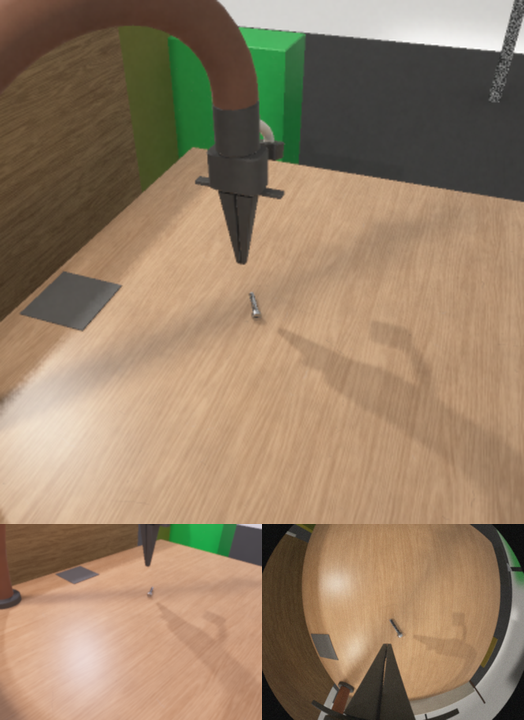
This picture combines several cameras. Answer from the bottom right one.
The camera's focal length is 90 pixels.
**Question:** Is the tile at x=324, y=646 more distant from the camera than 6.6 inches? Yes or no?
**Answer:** yes

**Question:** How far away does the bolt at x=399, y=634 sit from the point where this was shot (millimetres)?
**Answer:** Close to 219 millimetres.

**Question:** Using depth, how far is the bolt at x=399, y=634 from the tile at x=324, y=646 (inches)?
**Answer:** Straight line: 10.9 inches.

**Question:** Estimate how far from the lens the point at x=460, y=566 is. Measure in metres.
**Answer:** Maybe 0.171 metres.

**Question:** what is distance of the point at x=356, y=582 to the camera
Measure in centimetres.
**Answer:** That's 18.8 centimetres.

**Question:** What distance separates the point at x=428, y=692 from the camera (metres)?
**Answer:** About 0.353 metres from the camera.

